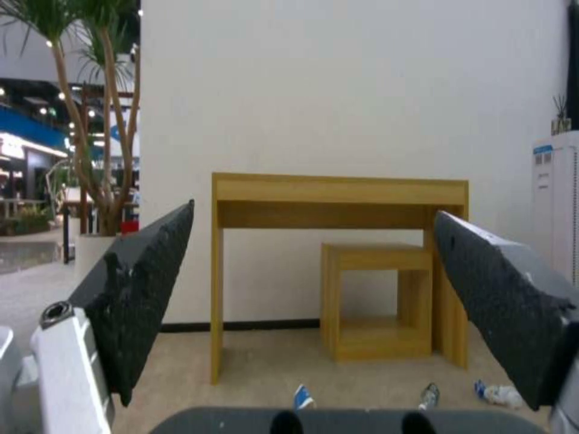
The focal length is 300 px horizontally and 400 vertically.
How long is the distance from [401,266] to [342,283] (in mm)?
546

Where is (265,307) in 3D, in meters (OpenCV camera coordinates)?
(-0.165, 0.467, 2.054)

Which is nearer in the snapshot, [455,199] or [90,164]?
[455,199]

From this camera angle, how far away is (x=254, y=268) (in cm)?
204.6

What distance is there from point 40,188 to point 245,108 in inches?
198.41

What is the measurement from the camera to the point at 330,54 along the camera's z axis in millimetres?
2095

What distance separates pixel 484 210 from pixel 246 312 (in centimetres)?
192.7

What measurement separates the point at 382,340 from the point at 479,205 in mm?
1278

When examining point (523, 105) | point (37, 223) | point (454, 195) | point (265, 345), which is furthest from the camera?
point (37, 223)

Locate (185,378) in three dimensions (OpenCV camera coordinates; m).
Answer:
(-0.516, 0.595, 1.447)

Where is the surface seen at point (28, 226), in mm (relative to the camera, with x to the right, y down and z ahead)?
(-4257, 92, 4712)

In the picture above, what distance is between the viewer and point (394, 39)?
2167 millimetres

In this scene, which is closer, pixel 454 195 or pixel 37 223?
pixel 454 195

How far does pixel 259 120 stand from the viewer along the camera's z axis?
2025 millimetres

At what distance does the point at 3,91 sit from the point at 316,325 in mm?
5943

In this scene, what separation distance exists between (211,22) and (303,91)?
70.6 cm

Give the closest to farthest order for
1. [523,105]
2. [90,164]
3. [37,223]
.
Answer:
[90,164] < [523,105] < [37,223]

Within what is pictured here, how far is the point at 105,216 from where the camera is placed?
2.13 meters

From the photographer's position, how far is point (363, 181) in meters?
1.48

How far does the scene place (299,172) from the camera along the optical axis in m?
2.06

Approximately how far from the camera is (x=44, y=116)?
5.04 m

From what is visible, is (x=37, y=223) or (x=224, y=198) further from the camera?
(x=37, y=223)

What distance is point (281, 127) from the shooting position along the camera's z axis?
204.9 cm
